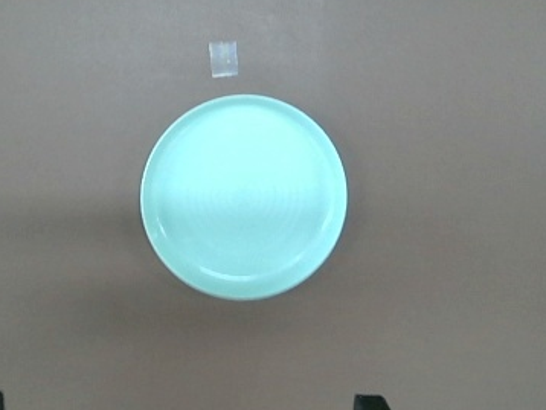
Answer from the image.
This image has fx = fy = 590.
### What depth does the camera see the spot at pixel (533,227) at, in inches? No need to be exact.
~23 in

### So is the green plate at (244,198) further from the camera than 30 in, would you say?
no

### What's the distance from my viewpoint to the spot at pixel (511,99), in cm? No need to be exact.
~56 cm

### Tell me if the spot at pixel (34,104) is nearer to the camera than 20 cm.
no

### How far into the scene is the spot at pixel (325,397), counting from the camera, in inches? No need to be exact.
~23 in

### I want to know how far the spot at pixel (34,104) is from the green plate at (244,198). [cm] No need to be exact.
~21 cm

